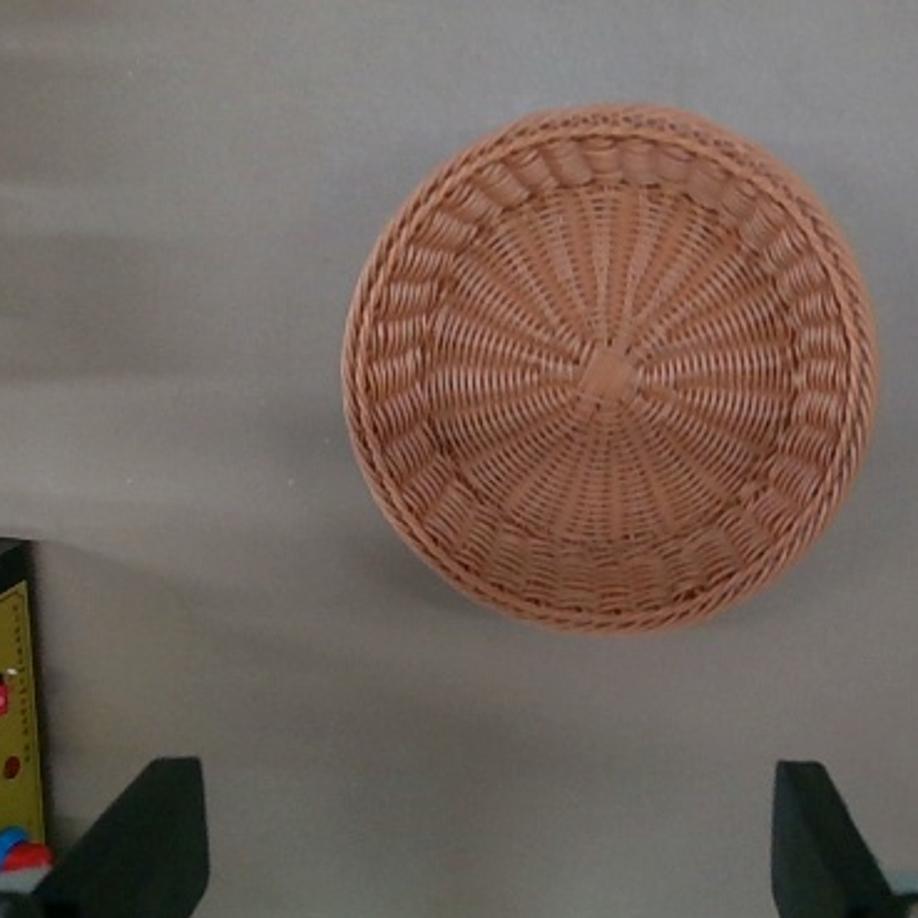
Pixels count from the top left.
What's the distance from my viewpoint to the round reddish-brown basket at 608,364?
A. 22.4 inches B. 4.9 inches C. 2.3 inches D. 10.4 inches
A. 22.4 inches
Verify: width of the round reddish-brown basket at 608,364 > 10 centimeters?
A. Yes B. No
A. Yes
